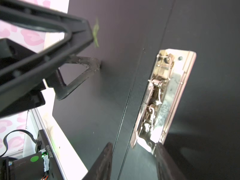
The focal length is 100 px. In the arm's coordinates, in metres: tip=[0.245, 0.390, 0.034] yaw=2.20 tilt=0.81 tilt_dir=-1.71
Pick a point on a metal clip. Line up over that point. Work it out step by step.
Metal clip: pixel (161, 96)
Spot straight below the gripper: (142, 140)
Offset right in the picture ≈ 0.023 m
Offset up in the picture ≈ 0.045 m
Picture right, in the arm's axes = (cos(yaw), sin(yaw)) = (cos(2.20), sin(2.20)) = (-0.589, 0.808)
Picture up, in the arm's axes = (-sin(yaw), cos(yaw)) = (-0.808, -0.589)
Move = offset right · picture right + offset up · picture up = 0.023 · (-0.589, 0.808) + 0.045 · (-0.808, -0.589) = (-0.050, -0.008) m
Target = tip + move = (0.245, 0.390) + (-0.050, -0.008) = (0.195, 0.382) m
Length of the move = √((-0.050)² + (-0.008)²) = 0.051 m
Lined up before the move (within 0.02 m)? 0.051 ≥ 0.02, so no
